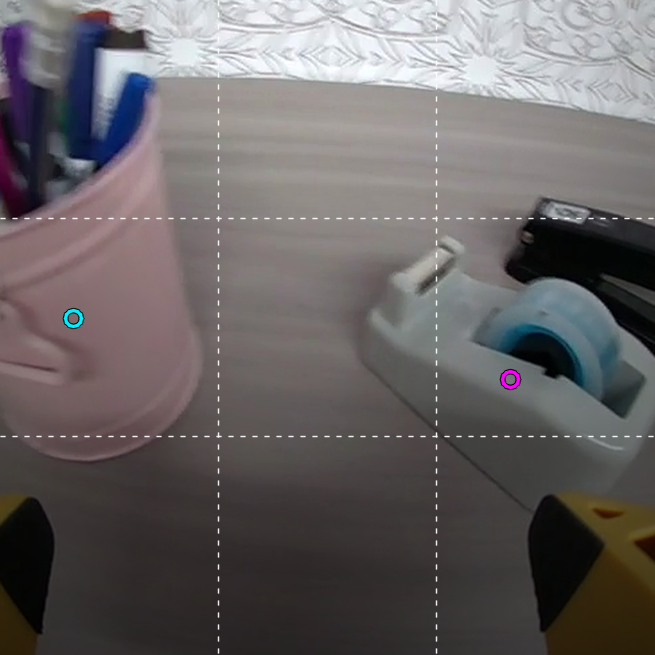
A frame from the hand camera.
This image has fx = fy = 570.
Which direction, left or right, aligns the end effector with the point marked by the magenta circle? right
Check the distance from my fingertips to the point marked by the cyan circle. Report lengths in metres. 0.088
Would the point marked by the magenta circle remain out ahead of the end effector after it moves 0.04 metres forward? Yes.
